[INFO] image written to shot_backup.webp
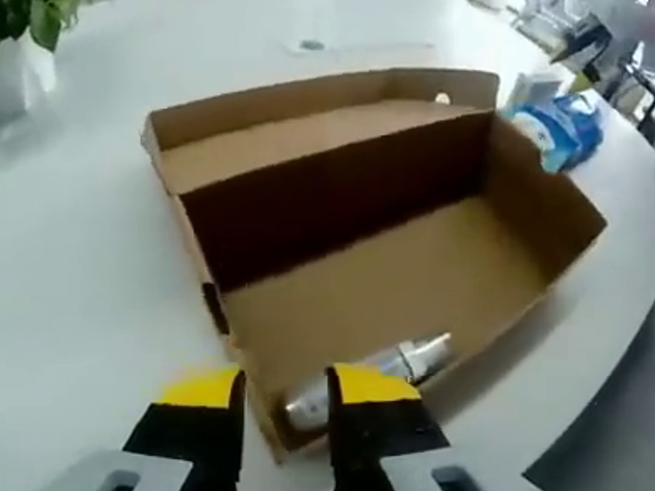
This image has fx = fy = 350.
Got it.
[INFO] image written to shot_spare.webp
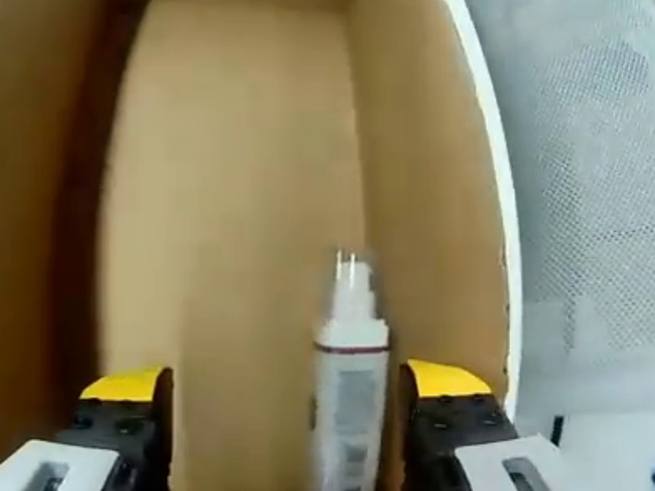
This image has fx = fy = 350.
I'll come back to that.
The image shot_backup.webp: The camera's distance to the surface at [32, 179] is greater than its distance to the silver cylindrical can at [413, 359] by 0.07 m.
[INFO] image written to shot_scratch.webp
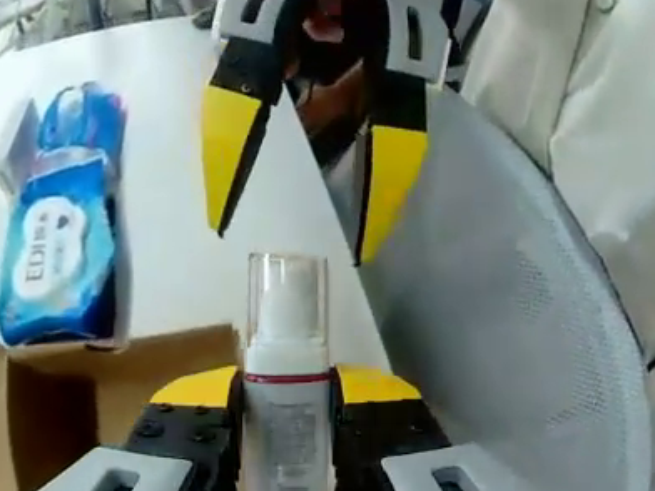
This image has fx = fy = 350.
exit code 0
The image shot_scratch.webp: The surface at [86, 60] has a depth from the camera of 0.44 m.
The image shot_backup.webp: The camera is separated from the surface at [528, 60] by 0.64 m.
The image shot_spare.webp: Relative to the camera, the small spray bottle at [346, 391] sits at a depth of 0.13 m.
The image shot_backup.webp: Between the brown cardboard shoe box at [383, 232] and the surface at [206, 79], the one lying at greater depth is the surface at [206, 79].
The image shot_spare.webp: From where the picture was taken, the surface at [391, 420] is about 0.14 m away.
